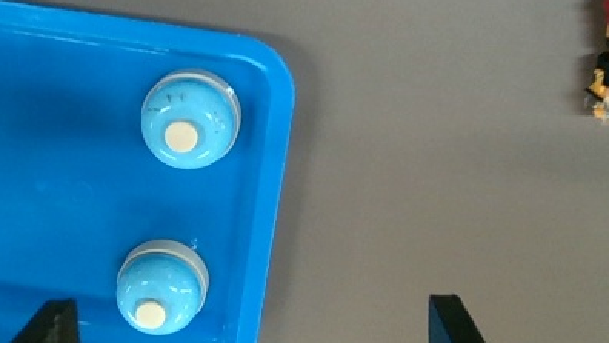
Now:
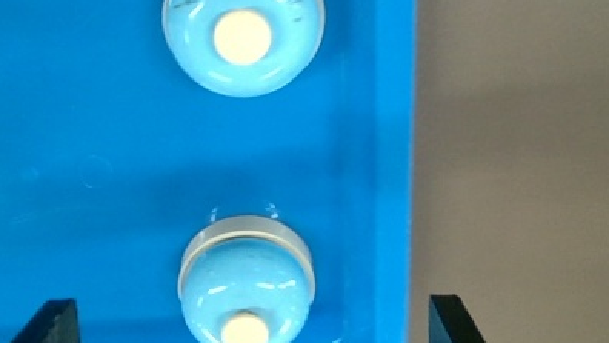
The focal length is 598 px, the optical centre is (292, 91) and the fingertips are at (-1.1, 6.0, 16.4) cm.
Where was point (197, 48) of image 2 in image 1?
[155, 135]
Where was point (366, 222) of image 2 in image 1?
[243, 261]
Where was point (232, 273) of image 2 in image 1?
[153, 275]
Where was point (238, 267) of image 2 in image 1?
[157, 272]
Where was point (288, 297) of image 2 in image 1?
[184, 299]
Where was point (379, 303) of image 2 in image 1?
[241, 315]
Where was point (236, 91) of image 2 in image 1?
[175, 164]
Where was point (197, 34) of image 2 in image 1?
[156, 128]
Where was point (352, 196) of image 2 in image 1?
[238, 243]
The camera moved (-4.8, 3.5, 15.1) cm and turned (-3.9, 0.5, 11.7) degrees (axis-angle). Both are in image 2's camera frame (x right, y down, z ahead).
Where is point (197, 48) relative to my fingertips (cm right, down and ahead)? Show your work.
Same point in image 1: (155, 135)
Lens distortion: small
With the camera's turn undone = (155, 135) rotated by (3.9, -0.5, -11.7) degrees = (158, 122)
Parallax in y = 122 - 48 = 74 px
Pixels from centre = 122 - 91 = 31 px
Depth = (focal length · move down - pixels from centre · move ahead) / parallax = (598 · 3.5 - 31 · 15.1) / 74 = (2093 - 468.1) / 74 = 1624.9 / 74 = 22.0 cm
Right of the camera = (x - centre x) · depth / focal length = (197 - 292) · 22.0 / 598 = -3.5 cm
Down from the camera = (y - centre y) · depth / focal length = (48 - 91) · 22.0 / 598 = -1.6 cm
From the fingertips = (right, down, depth) - fingertips = (-3.5, -1.6, 22.0) - (-1.1, 6.0, 16.4) = (-2.4, -7.6, 5.6) cm
If I closed now, would that point be between the fingertips? no
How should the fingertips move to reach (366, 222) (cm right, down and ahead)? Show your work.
Same point in image 1: (243, 261)
Lens distortion: small
With the camera's turn undone = (243, 261) rotated by (3.9, -0.5, -11.7) degrees = (269, 225)
Parallax in x = 269 - 366 = -97 px
Pixels from centre = 269 - 292 = -23 px
Depth = (focal length · move right - pixels from centre · move ahead) / parallax = (598 · (-4.8) - (-23) · 15.1) / (-97) = (-2870.4 - (-347.3)) / (-97) = -2523.1 / (-97) = 26.0 cm
Right of the camera = (x - centre x) · depth / focal length = (366 - 292) · 26.0 / 598 = 3.2 cm
Down from the camera = (y - centre y) · depth / focal length = (222 - 91) · 26.0 / 598 = 5.7 cm
From the fingertips = (right, down, depth) - fingertips = (3.2, 5.7, 26.0) - (-1.1, 6.0, 16.4) = (4.3, -0.3, 9.6) cm
If I closed now, would that point be between the fingertips? no
